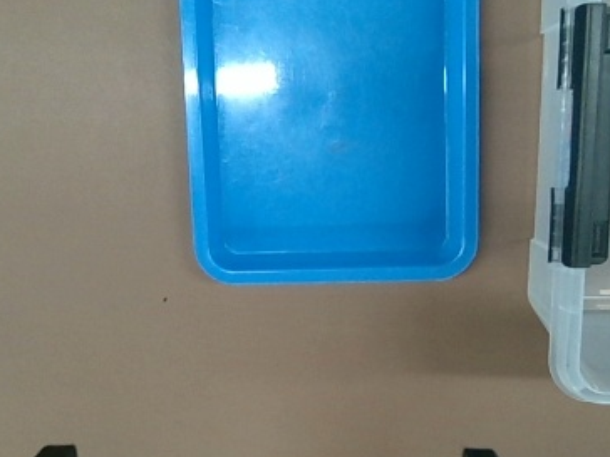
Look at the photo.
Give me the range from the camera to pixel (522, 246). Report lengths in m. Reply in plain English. Depth: 0.624 m.
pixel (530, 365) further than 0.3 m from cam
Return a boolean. True
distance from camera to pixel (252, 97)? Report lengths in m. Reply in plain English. Its depth is about 0.617 m.
